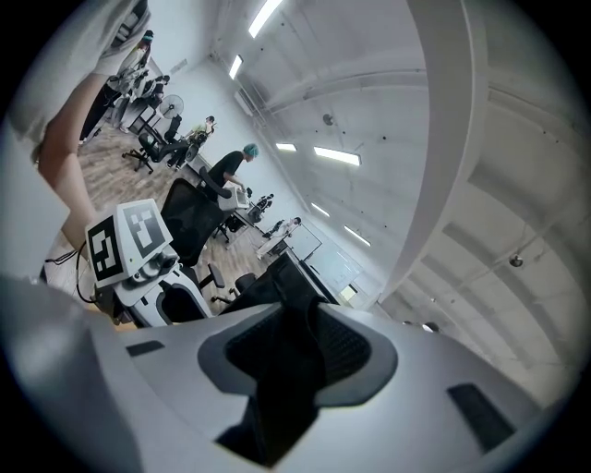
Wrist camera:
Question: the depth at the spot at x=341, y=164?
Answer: 13.1 feet

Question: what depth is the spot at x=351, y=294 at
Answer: 16.8 feet

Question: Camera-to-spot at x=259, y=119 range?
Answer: 13.7 feet

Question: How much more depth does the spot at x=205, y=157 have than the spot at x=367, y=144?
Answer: 5.7 feet

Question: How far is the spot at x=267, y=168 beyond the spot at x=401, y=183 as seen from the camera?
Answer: 10.8 feet

